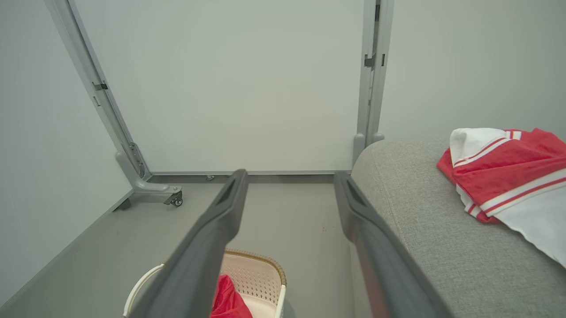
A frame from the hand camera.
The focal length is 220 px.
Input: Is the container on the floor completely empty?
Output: No, there is some red fabric inside it.
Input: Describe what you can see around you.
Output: My two gripper fingers point into a plain room with pale panels in grey metal frames and a grey floor. On the right is a grey fabric-covered surface with a red and white garment lying on it. Below, a light-coloured basket holds something red.
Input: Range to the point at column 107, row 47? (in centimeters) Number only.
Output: 76.7
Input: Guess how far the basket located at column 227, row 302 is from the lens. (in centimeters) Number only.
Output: 49.9
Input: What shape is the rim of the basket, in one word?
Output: Rounded
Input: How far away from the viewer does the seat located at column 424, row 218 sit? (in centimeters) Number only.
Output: 28.9
